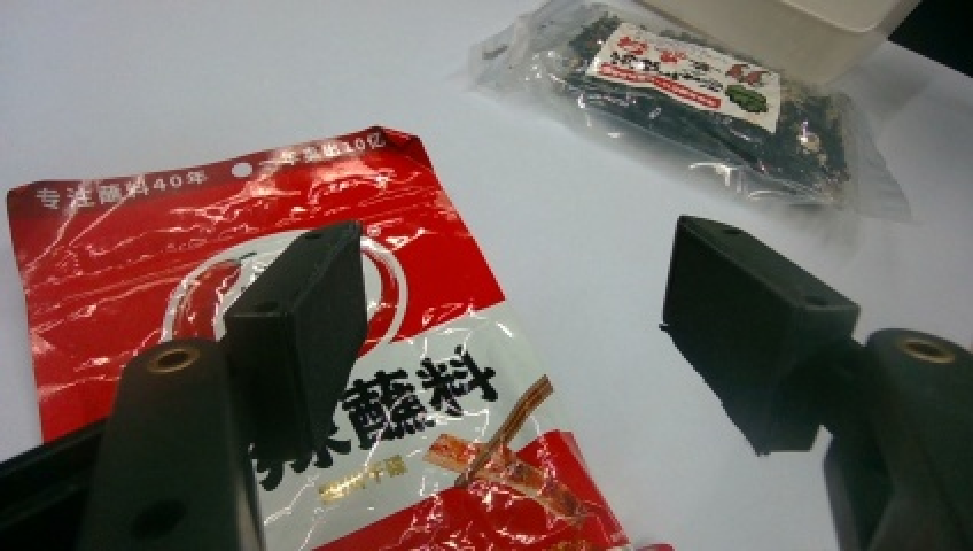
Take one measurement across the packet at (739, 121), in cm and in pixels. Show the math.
Actual size ≈ 28.0 cm
Edge pixels: (509, 26), (897, 186)
Size in the image = √((897 − 509)² + (186 − 26)²) = 420 px
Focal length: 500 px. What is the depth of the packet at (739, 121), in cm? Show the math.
Depth = focal length × actual size ÷ size in the image = 500 × 28.0 ÷ 420 = 33.3 cm
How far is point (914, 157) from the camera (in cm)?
36.8
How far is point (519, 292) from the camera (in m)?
0.218
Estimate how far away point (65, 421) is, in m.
0.149
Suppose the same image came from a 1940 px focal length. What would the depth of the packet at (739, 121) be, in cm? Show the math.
Depth = focal length × actual size ÷ size in the image = 1940 × 28.0 ÷ 420 = 129.3 cm
